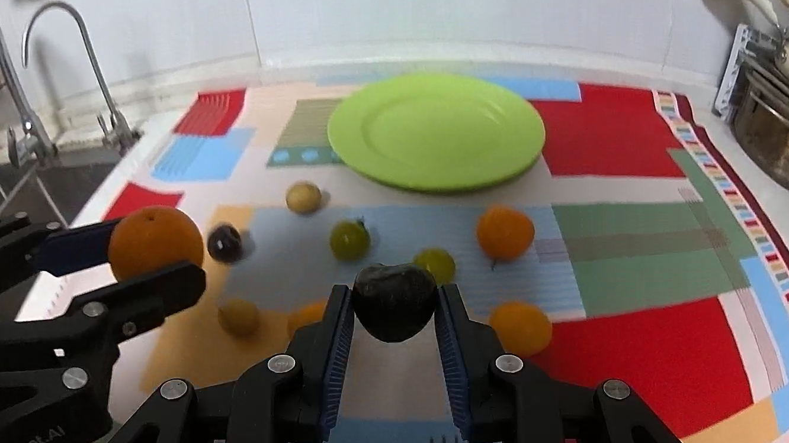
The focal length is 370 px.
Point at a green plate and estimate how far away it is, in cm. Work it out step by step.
Pixel: (419, 130)
Edge pixels: (328, 132), (545, 132)
Size in the image = 545 - 328 = 217 px
Real size ~ 21.6 cm
Depth = focal length * real size / size in the image = 370 * 21.6 / 217 = 36.8 cm
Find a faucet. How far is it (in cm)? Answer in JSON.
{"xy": [120, 135], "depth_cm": 42.1}
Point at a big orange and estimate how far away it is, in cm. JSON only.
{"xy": [153, 237], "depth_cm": 10.9}
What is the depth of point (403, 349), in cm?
20.5
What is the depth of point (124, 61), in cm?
44.6
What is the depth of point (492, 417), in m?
0.064
